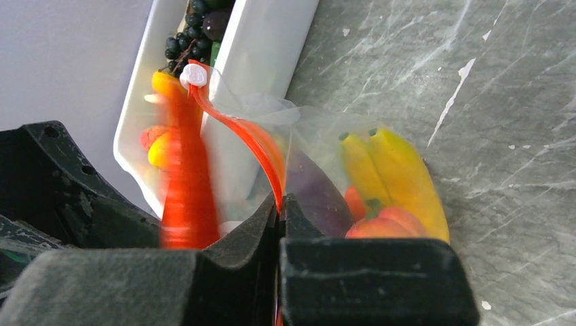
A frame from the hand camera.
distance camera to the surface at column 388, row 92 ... 0.360 m
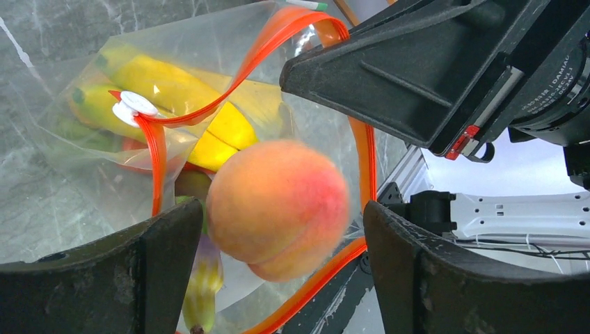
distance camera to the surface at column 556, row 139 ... 0.191 m
